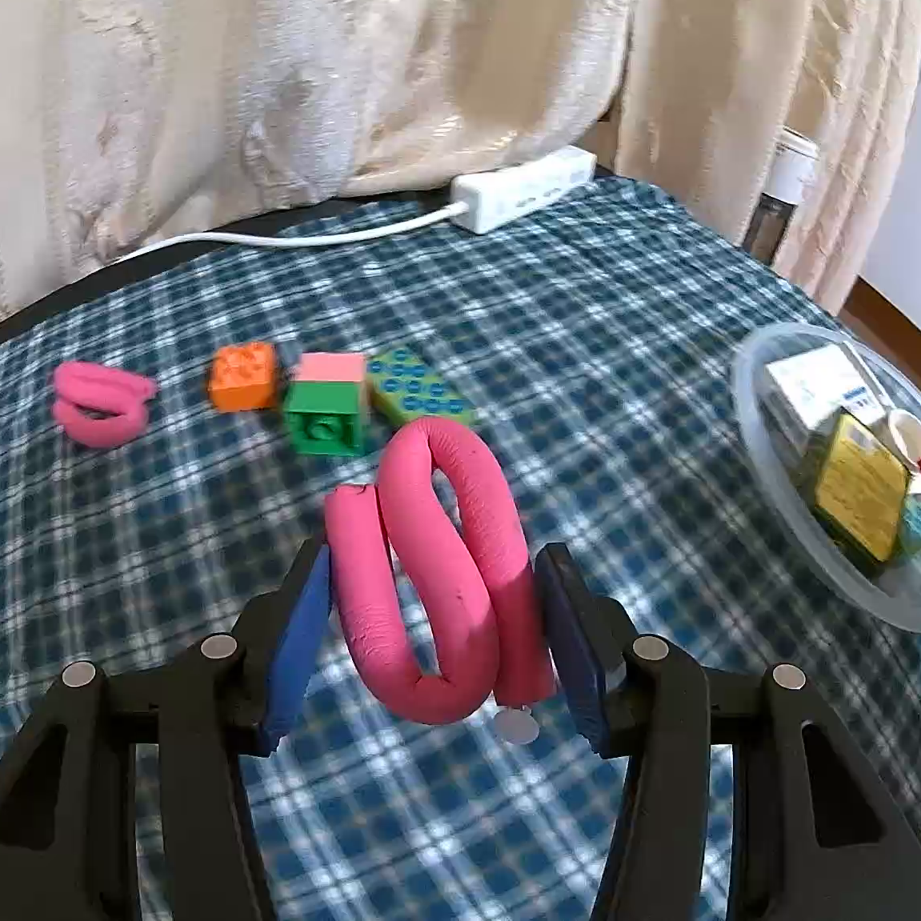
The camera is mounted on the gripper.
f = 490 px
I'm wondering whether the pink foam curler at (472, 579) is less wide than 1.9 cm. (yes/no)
No
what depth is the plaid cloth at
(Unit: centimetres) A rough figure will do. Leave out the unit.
32
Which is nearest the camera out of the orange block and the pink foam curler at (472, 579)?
pink foam curler
